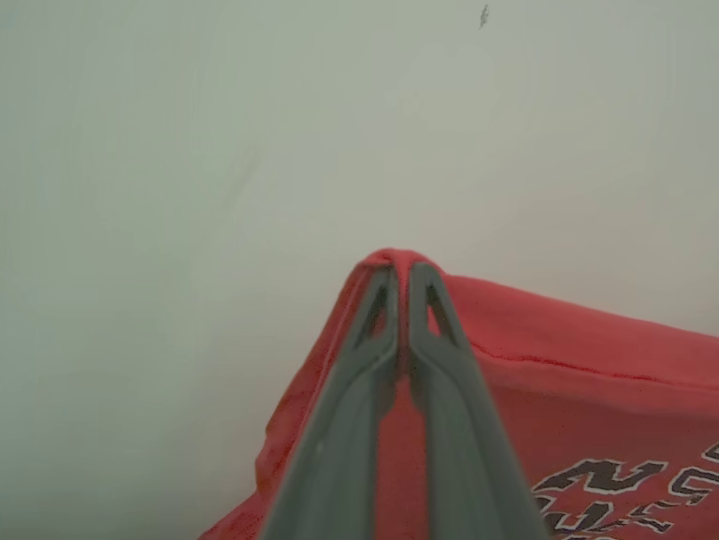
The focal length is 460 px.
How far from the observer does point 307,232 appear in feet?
0.77

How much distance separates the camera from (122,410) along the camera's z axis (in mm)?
248

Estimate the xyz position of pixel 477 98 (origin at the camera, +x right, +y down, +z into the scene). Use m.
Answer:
(0.061, -0.088, 0.229)

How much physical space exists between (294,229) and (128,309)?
0.09 meters

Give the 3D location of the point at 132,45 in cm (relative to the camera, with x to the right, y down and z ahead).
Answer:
(-9.5, -9.5, 19.6)

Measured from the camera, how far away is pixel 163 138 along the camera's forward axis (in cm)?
21.0

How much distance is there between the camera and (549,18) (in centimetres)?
22.3

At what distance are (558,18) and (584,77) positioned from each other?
3.4 centimetres

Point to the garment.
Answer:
(641,398)

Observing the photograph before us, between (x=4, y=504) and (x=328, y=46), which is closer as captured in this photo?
(x=328, y=46)

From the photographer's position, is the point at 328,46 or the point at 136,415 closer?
the point at 328,46

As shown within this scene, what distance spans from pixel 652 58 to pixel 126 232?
292 millimetres

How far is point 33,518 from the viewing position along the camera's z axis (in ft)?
0.86

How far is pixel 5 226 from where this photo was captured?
0.688 feet

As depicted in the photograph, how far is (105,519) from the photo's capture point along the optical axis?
0.28m

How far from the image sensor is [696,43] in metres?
0.24

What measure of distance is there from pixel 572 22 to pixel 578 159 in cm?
7.2
